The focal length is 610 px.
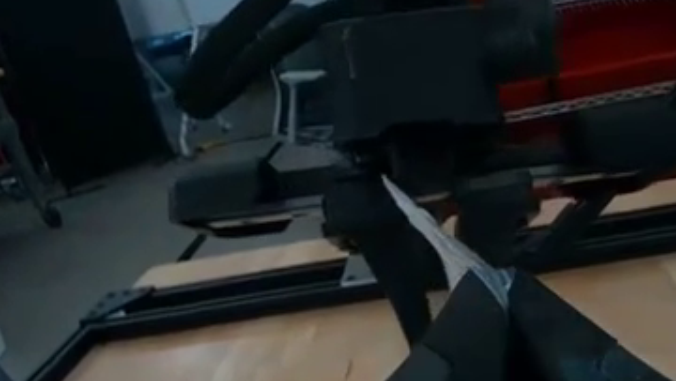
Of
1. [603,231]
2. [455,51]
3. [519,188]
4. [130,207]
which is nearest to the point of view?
[455,51]

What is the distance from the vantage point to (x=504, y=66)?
0.168m

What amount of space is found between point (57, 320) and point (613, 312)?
2637 millimetres

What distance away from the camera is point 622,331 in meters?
0.474

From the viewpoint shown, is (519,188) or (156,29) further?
(156,29)

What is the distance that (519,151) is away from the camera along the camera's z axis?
0.217m

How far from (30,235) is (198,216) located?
4072 mm

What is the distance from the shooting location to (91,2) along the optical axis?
448.8 cm

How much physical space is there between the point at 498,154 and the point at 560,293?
0.386 meters

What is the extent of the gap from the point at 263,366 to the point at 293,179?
0.384 metres

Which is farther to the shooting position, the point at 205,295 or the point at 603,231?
the point at 205,295

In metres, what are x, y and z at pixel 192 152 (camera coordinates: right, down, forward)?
(-1.081, -0.287, 4.908)

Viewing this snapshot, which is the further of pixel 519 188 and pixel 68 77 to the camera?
pixel 68 77

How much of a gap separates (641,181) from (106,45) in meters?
4.754

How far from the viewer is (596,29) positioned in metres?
1.885

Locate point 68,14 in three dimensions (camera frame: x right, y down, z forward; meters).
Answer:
(-1.761, -1.177, 4.398)

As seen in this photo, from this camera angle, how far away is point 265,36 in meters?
0.208

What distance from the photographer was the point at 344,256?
28.79 inches

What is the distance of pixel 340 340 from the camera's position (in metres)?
0.582

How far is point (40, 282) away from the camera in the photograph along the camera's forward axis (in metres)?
3.149

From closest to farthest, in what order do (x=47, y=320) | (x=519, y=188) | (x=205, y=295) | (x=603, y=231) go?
(x=519, y=188), (x=603, y=231), (x=205, y=295), (x=47, y=320)

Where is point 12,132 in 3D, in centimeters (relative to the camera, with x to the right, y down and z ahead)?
(-181.2, -33.0, 378.9)

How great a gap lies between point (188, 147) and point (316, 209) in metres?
4.835
